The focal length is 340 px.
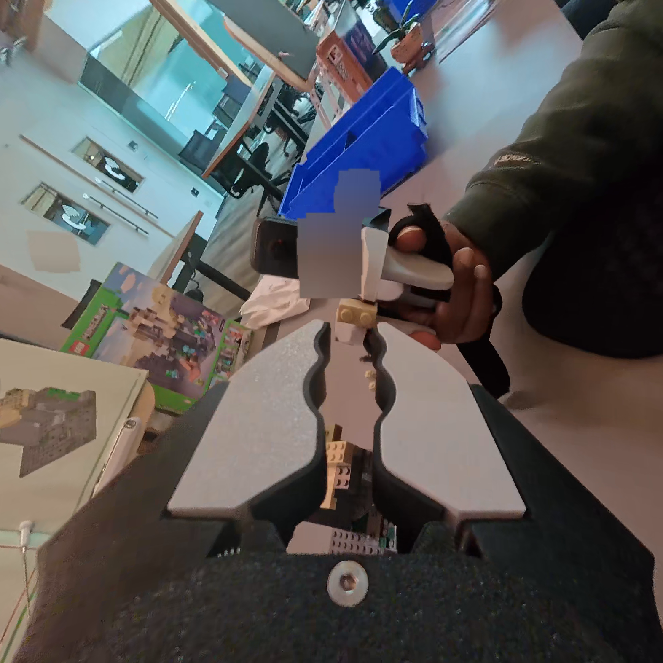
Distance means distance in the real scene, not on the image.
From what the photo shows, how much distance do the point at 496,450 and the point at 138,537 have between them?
71mm

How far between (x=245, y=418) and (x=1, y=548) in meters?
0.42

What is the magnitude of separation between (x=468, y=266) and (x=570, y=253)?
0.13 meters

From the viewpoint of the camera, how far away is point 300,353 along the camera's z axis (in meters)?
0.11

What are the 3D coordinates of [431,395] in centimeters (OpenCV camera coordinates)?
(2.7, 1.8, 8.8)

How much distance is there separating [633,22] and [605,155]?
90mm

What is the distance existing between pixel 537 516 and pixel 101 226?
19.581 ft

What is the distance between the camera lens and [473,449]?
7.2 cm

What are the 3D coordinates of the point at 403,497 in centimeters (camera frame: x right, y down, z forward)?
(1.5, 3.4, 6.6)

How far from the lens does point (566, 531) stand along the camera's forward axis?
0.182 feet

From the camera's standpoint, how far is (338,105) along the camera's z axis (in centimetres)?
122.8

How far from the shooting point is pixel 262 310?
703mm

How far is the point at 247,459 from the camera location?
7.2 cm

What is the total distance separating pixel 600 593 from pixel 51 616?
8.1 cm

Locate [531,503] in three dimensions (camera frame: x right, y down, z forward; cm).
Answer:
(3.8, 3.3, 6.0)

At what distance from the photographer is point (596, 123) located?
0.26 metres

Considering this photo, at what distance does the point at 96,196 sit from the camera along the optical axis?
5.01 metres

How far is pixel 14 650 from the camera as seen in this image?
0.30 m
